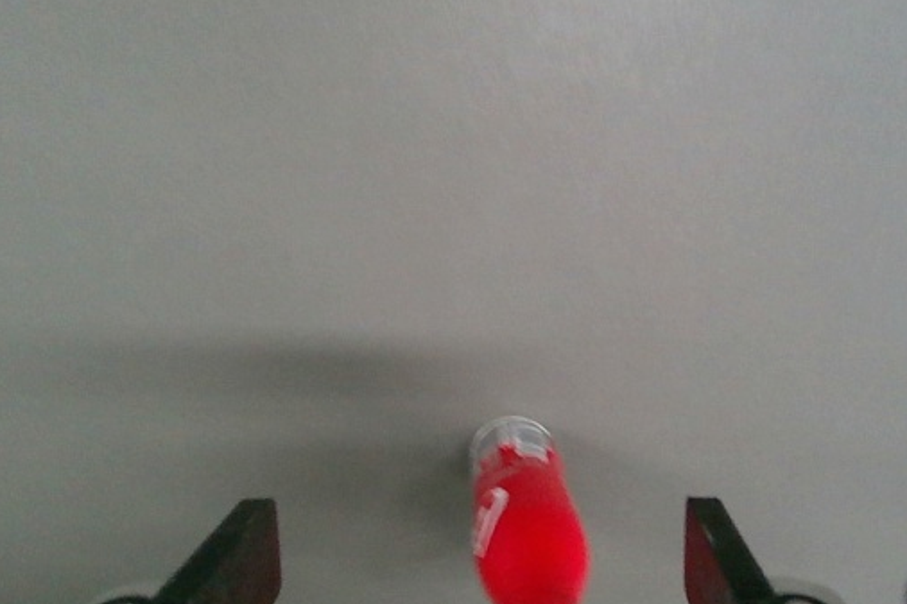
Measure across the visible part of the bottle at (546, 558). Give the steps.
Real size ≈ 4.8 cm
Edges: (480, 575), (588, 548)
Size in pixels = √((588 − 480)² + (575 − 548)²) = 111 px
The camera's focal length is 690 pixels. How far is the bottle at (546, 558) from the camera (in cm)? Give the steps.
Depth = focal length × real size / size in pixels = 690 × 4.8 / 111 = 29.8 cm
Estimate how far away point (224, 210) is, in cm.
37.5
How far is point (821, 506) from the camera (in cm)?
44.6
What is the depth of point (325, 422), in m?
0.40
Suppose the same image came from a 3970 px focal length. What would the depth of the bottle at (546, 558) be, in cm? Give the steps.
Depth = focal length × real size / size in pixels = 3970 × 4.8 / 111 = 171.7 cm
